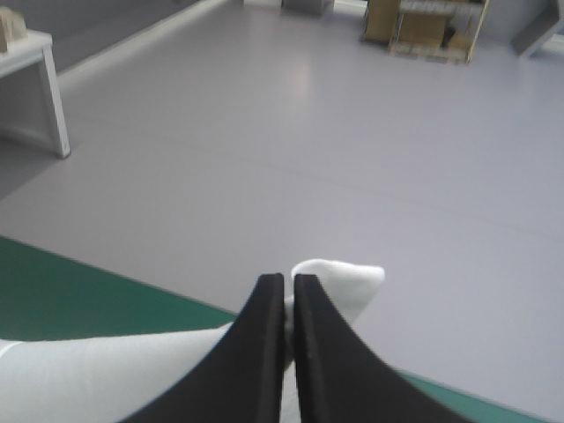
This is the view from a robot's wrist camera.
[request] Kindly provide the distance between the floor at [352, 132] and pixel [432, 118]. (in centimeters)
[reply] 70.3 cm.
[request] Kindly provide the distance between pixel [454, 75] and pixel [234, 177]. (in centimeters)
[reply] 259.9 cm.
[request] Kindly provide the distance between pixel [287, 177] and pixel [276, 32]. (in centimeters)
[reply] 265.0 cm.
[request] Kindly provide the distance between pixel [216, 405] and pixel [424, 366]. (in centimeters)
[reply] 165.5 cm.
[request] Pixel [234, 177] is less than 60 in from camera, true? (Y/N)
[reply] N.
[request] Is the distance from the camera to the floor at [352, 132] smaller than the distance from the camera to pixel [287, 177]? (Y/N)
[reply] N.
